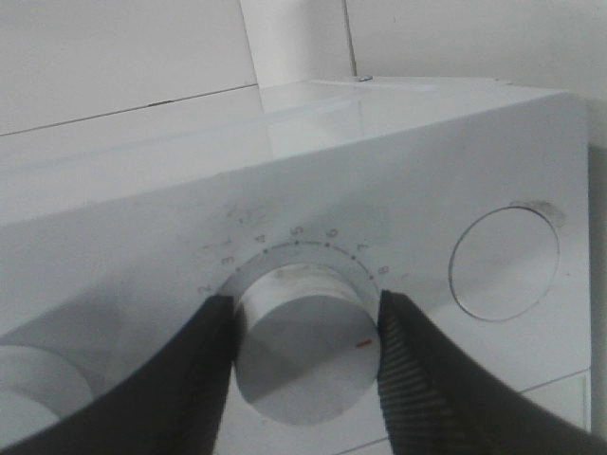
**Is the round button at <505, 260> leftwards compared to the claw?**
No.

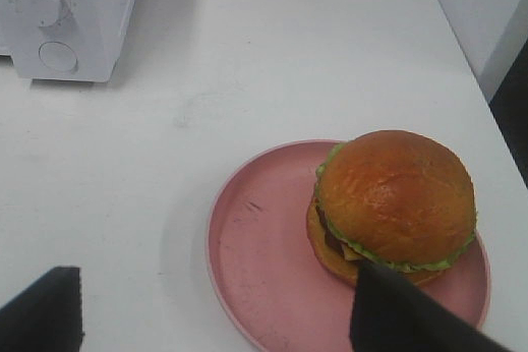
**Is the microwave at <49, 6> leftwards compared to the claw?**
Yes.

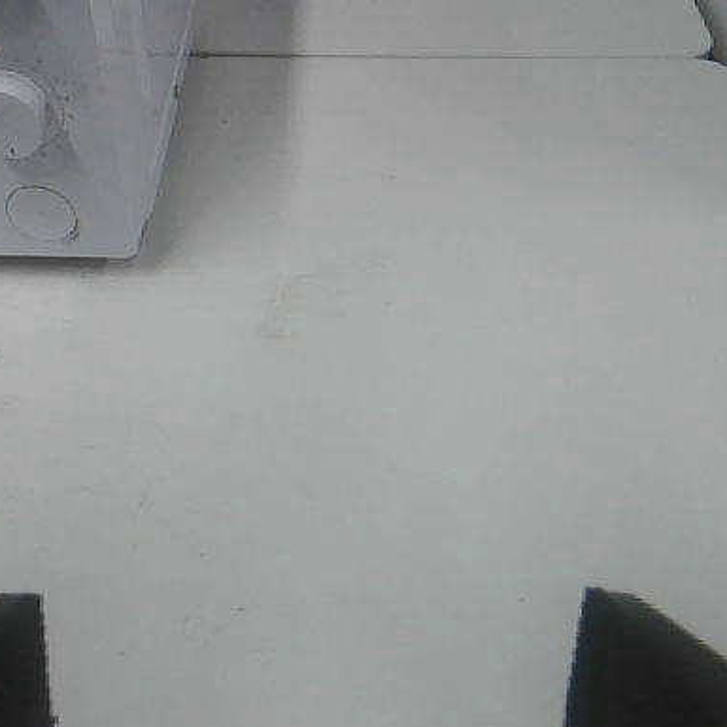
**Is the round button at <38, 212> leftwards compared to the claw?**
Yes.

